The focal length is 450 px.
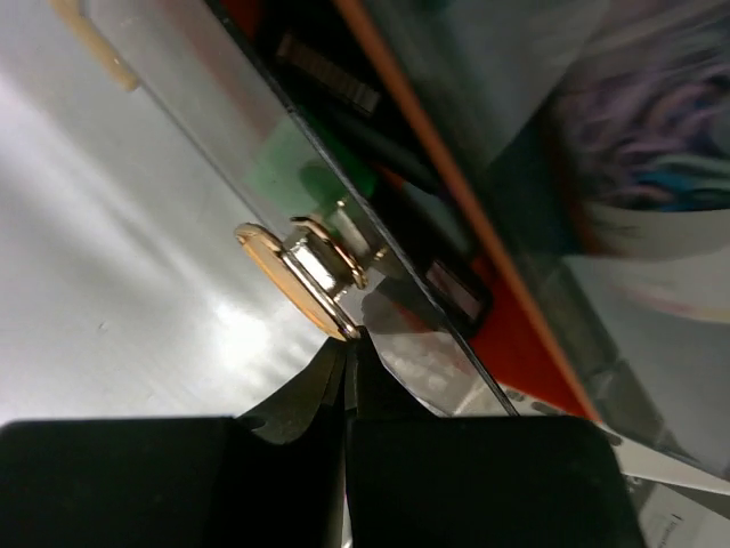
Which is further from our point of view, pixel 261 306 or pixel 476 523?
pixel 261 306

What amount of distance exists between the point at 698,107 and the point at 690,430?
7.6 centimetres

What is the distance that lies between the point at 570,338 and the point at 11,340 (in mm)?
203

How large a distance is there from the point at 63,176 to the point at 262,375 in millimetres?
126

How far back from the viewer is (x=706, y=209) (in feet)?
0.200

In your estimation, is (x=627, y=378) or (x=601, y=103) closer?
(x=601, y=103)

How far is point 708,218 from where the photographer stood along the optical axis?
62 mm

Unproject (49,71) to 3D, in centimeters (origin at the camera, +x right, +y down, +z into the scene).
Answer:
(-12.3, -8.0, 17.3)

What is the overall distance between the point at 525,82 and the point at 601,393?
0.082m

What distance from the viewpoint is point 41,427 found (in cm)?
3.3

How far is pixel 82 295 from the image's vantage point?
188 mm

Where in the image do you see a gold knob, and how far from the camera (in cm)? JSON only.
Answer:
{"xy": [300, 279], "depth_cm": 11.6}

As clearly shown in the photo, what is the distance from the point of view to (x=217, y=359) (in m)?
0.221

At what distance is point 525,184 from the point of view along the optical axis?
0.081 metres

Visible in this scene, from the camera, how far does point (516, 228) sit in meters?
0.090

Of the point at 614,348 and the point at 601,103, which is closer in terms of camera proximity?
the point at 601,103

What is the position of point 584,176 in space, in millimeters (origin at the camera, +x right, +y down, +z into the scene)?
(35, -16, 72)

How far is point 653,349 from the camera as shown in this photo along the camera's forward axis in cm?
8.8
